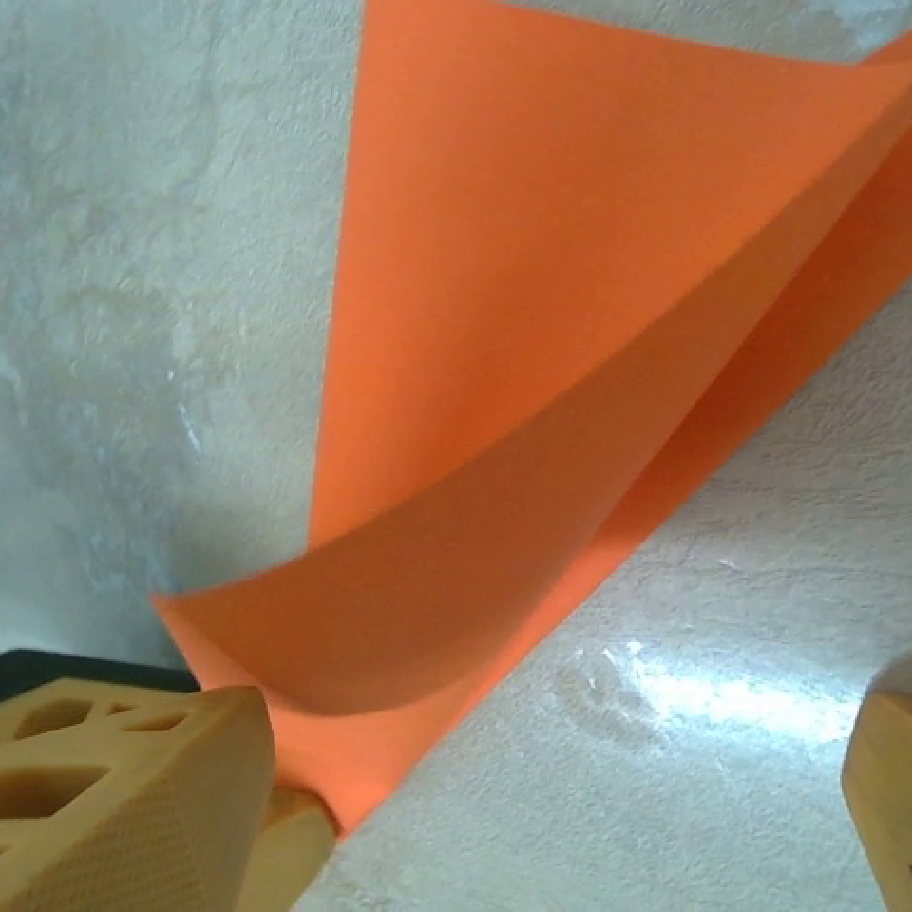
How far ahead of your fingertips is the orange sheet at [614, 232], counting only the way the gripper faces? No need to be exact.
Approx. 2 centimetres.
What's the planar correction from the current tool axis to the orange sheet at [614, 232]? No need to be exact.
1 centimetre right, 6 centimetres up.
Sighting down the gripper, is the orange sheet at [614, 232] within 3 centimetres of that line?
No
